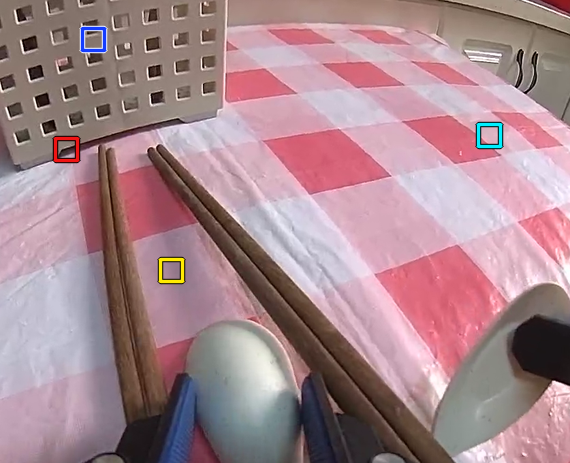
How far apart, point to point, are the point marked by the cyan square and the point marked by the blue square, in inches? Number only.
11
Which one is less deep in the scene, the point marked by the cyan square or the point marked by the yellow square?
point marked by the yellow square
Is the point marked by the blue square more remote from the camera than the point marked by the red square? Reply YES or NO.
NO
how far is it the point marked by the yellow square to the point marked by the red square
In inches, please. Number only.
5
